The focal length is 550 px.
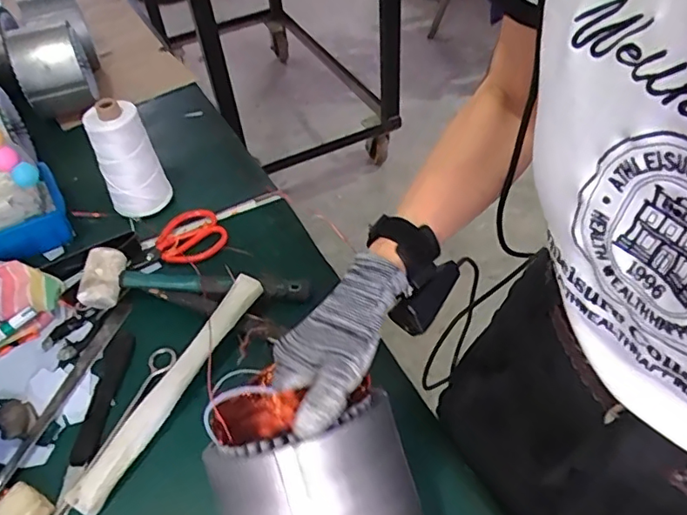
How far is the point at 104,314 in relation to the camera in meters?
0.683

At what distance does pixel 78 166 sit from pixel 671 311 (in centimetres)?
85.9

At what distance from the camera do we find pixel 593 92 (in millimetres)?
245

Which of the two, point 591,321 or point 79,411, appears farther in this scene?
point 79,411

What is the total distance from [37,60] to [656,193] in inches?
36.64

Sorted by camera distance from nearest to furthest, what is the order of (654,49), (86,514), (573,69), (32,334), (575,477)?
(654,49) < (573,69) < (575,477) < (86,514) < (32,334)

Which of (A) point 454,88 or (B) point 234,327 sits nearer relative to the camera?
(B) point 234,327

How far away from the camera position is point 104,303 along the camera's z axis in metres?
0.679

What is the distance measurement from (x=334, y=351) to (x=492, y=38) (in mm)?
2410

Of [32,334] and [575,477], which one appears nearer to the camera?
[575,477]

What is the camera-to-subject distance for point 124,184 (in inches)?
29.89

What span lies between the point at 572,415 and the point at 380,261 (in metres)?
0.173

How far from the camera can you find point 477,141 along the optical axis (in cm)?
44.2

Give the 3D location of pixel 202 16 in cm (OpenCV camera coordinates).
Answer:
(-37.3, -63.8, 145.3)

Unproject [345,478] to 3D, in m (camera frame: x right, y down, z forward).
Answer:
(0.001, 0.155, 0.388)

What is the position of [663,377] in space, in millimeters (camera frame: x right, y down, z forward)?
(155, 58, 270)

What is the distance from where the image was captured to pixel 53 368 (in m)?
0.643

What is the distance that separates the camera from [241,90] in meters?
2.314

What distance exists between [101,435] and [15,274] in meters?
0.235

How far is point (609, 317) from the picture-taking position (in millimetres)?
280

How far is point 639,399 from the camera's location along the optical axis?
306 mm

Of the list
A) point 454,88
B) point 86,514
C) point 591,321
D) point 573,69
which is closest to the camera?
point 573,69

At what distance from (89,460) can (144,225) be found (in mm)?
328
